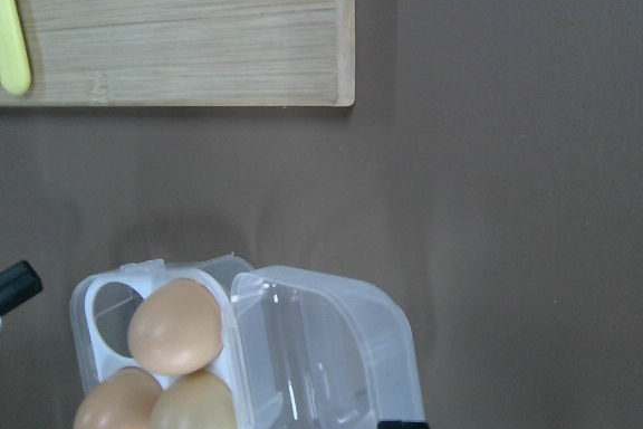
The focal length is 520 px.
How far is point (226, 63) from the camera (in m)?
0.247
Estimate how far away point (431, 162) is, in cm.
23.2
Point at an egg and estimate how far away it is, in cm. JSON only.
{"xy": [174, 327], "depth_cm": 23.5}
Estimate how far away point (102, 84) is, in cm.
27.9
